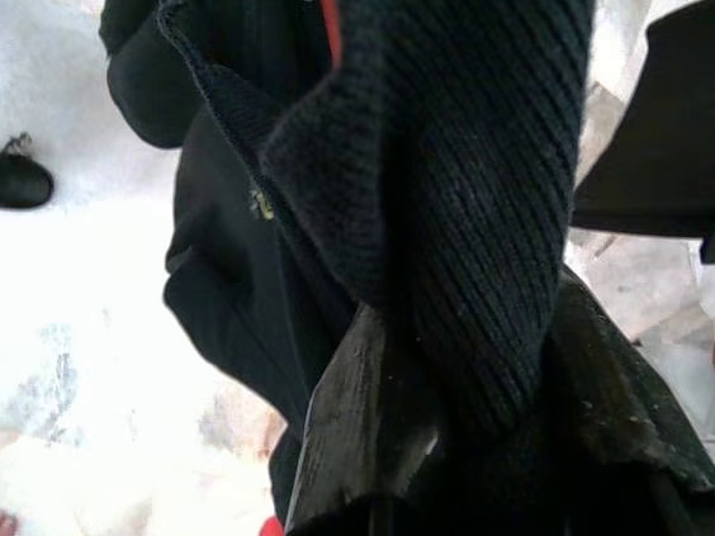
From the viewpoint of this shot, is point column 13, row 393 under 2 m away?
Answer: yes
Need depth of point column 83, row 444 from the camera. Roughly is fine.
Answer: about 0.79 m
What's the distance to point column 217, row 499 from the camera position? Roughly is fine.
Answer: about 0.91 m
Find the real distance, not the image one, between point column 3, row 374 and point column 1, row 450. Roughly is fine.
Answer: about 0.11 m
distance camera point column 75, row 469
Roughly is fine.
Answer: about 0.79 m
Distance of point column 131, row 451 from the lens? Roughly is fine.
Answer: about 0.82 m
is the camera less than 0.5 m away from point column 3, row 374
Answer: no
